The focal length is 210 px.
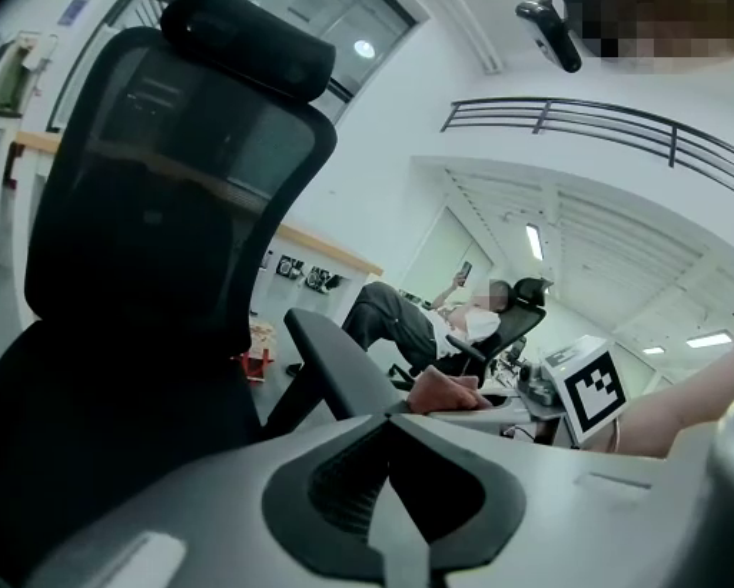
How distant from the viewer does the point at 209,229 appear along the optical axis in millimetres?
333

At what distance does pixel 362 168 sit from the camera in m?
2.740

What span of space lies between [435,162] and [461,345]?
296.2 centimetres

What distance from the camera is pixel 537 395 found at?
0.487 feet

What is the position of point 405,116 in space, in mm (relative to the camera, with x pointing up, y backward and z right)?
(2540, -2612, 493)

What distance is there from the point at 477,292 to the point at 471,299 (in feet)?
0.242

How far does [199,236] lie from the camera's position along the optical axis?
0.325 meters

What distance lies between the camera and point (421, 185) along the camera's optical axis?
3254 millimetres

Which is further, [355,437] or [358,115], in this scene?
[358,115]

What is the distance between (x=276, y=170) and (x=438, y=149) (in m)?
3.158

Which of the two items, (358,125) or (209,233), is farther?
(358,125)

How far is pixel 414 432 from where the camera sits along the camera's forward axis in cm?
7.7

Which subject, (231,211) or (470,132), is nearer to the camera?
(231,211)

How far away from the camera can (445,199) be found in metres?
3.601

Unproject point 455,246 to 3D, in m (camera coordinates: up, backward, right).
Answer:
(1.031, -4.346, 1.866)

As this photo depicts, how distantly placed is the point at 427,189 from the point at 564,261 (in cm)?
289.9

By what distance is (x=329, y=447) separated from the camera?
0.068 m

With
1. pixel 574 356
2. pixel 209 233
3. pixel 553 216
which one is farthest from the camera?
pixel 553 216

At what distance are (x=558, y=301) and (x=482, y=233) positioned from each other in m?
2.687

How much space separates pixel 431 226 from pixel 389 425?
398.3 centimetres

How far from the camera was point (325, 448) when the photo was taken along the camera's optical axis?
0.067 metres

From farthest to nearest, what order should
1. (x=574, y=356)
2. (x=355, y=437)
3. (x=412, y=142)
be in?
(x=412, y=142)
(x=574, y=356)
(x=355, y=437)

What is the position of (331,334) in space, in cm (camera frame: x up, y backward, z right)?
(-5.5, -29.5, -5.0)
